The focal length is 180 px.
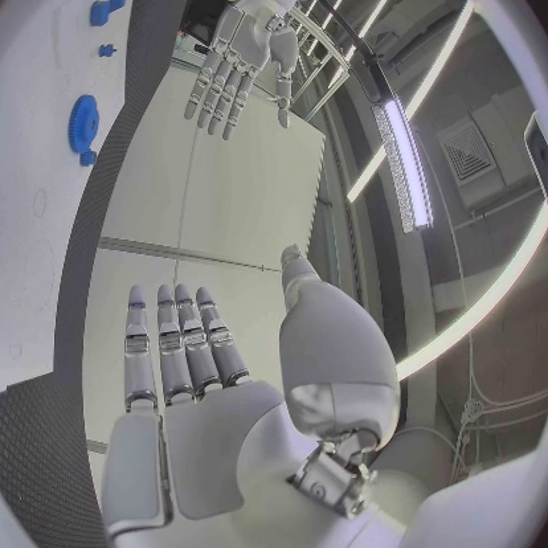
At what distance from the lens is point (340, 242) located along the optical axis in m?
2.14

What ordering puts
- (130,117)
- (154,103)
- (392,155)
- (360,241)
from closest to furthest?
(130,117) → (392,155) → (154,103) → (360,241)

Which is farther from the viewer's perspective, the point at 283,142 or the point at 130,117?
the point at 283,142

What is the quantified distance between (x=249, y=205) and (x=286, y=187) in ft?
0.92

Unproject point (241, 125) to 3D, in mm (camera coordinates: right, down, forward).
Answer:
(-172, -689, 879)

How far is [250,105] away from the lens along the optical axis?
88.0 centimetres

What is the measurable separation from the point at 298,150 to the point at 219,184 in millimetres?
587

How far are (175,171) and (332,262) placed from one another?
192.8cm

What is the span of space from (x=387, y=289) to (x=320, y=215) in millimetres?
1057

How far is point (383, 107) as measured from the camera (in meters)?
0.46

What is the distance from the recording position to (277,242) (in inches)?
43.10

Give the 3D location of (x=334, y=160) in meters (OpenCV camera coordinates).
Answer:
(0.816, -1.194, 2.126)

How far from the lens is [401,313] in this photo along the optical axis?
5.474 feet

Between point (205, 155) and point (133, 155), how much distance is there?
0.37 metres

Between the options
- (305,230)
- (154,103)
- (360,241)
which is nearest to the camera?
(154,103)

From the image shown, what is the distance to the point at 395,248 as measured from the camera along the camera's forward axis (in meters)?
1.76

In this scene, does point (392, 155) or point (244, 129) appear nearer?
point (392, 155)

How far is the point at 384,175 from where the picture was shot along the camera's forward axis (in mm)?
1759

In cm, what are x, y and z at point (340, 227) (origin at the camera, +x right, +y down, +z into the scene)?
(84.2, -46.9, 213.4)

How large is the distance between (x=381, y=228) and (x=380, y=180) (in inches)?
18.41

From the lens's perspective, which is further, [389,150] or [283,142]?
[283,142]

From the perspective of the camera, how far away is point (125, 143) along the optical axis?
10.92 inches

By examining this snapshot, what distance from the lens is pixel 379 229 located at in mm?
1953
